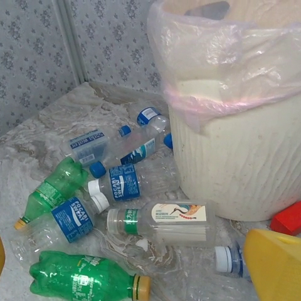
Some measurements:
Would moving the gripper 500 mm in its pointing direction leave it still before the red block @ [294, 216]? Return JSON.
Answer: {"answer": false}
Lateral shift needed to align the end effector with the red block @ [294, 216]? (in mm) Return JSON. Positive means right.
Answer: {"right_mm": 254}
